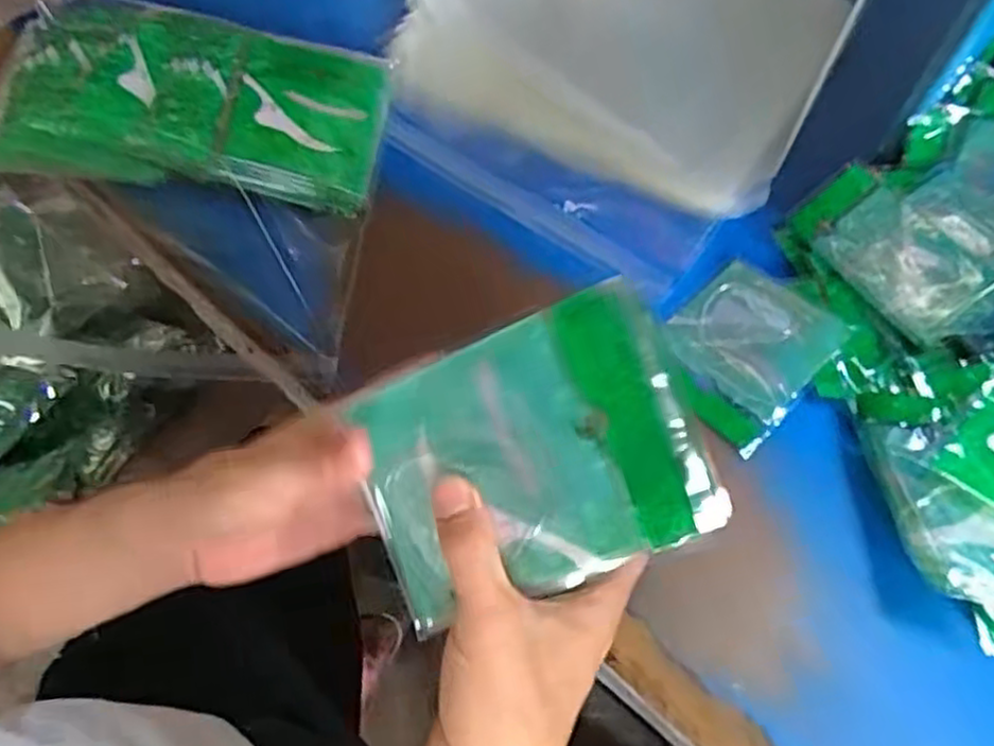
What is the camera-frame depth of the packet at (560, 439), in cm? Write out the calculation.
Edge pixels: (378, 528), (684, 401)
True size parallel to the image plane ≈ 13.9 cm
Apparent size = √((684 − 378)² + (528 − 401)²) = 331 px
Focal length ≈ 760 px
Depth = focal length × true size / apparent size = 760 × 13.9 / 331 = 31.9 cm
